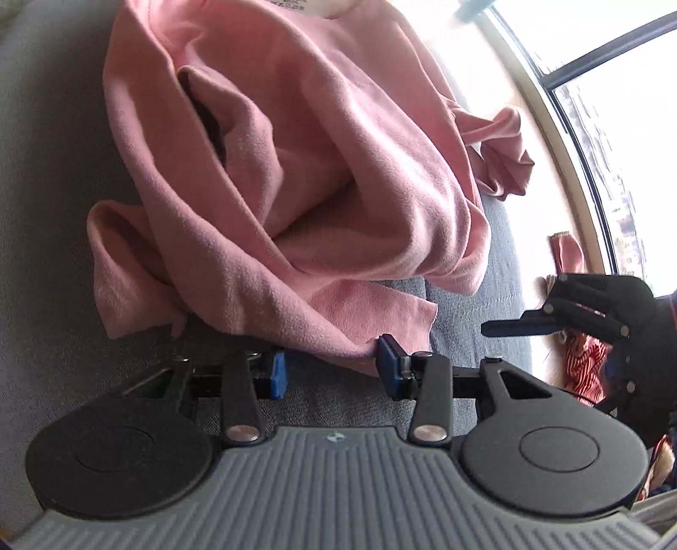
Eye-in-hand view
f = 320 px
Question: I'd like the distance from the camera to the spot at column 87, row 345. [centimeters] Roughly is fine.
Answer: 12

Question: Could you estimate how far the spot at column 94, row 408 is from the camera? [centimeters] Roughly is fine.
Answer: 6

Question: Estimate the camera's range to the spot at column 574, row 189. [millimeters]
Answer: 845

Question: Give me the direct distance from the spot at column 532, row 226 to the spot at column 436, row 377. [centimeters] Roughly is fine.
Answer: 70

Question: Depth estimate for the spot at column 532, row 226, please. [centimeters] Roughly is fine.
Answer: 63

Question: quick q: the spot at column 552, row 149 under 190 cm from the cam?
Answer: yes

